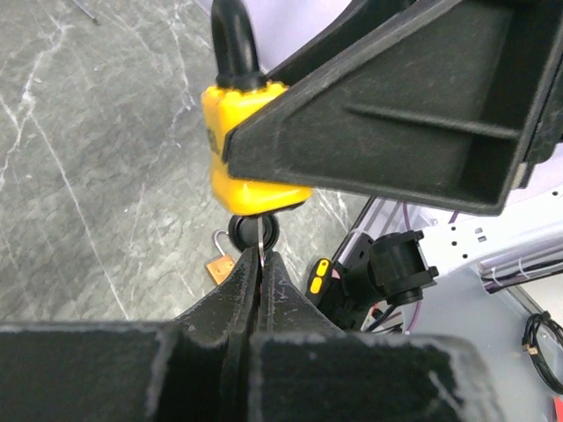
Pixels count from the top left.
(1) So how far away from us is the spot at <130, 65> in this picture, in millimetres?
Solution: around 558 mm
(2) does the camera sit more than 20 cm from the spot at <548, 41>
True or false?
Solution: false
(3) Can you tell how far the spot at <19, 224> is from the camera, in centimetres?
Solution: around 39.3 cm
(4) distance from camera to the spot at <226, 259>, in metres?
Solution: around 0.484 m
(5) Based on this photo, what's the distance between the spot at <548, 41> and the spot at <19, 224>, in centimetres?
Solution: around 45.6 cm
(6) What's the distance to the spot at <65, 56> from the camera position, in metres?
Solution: around 0.510 m
